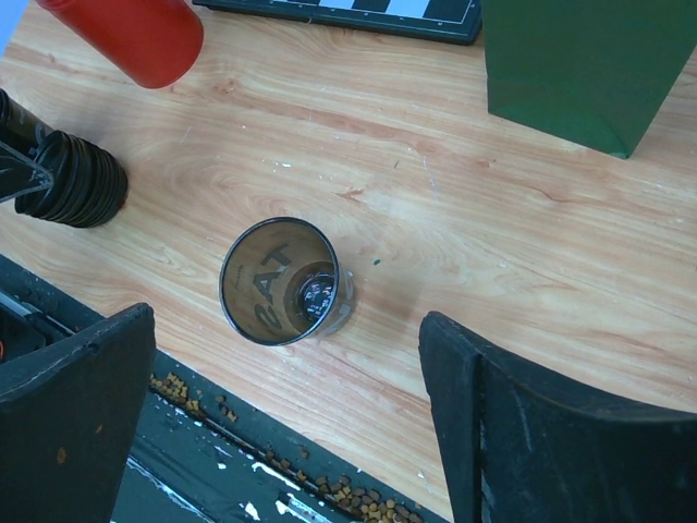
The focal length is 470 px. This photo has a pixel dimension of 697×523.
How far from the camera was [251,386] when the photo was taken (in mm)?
401

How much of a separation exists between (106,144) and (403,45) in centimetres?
35.0

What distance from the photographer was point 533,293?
0.36 meters

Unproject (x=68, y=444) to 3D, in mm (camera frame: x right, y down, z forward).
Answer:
(-58, 38, 91)

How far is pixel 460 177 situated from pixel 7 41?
73.4cm

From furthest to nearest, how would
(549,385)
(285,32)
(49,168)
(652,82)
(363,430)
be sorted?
1. (285,32)
2. (49,168)
3. (363,430)
4. (652,82)
5. (549,385)

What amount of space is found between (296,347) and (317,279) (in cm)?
6.0

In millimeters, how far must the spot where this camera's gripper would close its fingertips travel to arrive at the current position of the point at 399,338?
239

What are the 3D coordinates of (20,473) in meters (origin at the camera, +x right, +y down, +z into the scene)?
(-0.057, 0.037, 0.075)

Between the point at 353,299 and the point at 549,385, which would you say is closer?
the point at 549,385

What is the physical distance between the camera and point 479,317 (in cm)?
36.3

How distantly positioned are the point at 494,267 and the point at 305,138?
0.685 ft

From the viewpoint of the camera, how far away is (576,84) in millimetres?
308

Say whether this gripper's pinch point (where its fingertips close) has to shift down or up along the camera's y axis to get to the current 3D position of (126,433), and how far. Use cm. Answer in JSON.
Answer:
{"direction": "down", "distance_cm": 2.9}

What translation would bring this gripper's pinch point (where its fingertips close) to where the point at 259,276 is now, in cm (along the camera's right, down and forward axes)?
(-4.9, -0.6, 21.0)

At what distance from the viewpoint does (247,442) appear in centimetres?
41.4

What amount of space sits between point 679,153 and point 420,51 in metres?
0.22

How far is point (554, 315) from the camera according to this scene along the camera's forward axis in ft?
1.15

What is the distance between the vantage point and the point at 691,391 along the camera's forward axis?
0.32m

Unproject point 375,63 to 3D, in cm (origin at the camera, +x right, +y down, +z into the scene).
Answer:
(2.4, -18.5, 43.9)

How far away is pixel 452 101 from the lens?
40.9cm

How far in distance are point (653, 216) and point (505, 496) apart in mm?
327

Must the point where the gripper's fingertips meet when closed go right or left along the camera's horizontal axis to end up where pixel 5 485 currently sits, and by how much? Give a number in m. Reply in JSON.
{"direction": "left", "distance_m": 0.036}

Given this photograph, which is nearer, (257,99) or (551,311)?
(551,311)

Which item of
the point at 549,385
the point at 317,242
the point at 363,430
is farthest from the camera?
the point at 363,430

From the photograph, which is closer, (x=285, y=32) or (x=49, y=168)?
(x=49, y=168)

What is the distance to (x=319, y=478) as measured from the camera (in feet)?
1.25
